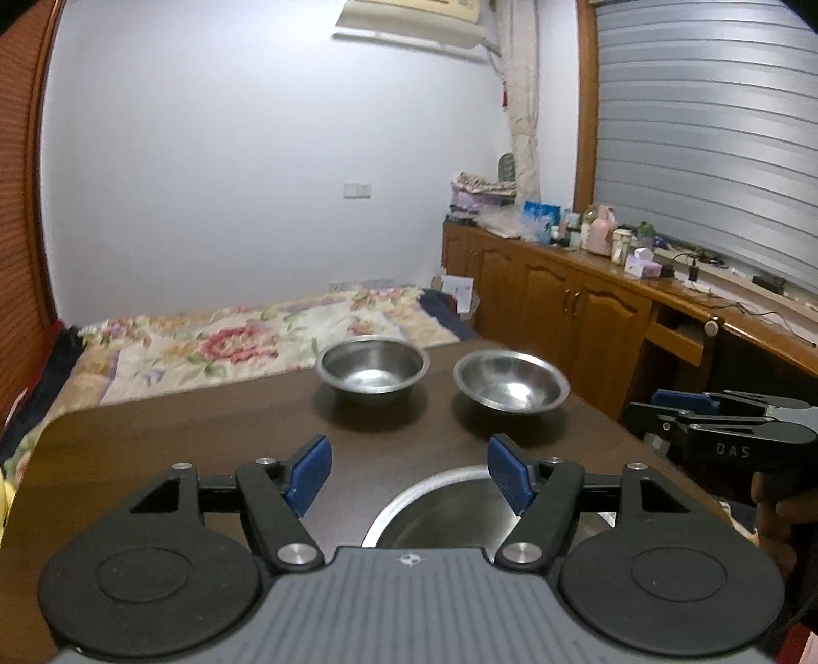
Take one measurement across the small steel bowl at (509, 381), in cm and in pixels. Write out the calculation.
Physical size ≈ 12.9 cm
Edges: (454, 368), (567, 395)
Apparent size = sqrt((567 - 454)^2 + (395 - 368)^2) = 116 px
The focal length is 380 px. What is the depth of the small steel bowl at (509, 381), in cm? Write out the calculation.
Distance from the camera = focal length * physical size / apparent size = 380 * 12.9 / 116 = 42.3 cm
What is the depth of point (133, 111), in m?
1.213
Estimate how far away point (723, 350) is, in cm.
55.2
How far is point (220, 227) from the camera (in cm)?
172.5
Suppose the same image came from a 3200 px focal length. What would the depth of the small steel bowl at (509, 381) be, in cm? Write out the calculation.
Distance from the camera = focal length * physical size / apparent size = 3200 * 12.9 / 116 = 355.9 cm
